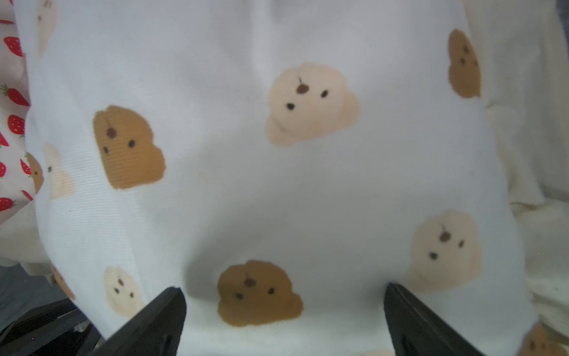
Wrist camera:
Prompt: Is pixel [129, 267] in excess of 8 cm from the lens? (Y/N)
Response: Y

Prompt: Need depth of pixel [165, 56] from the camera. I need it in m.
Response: Approx. 0.086 m

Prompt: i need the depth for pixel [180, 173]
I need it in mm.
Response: Approx. 93 mm

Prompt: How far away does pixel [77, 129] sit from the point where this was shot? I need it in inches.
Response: Approx. 4.2 in

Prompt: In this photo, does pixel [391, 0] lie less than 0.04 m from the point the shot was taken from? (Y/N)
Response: N

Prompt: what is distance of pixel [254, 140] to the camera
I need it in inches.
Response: Approx. 3.5 in

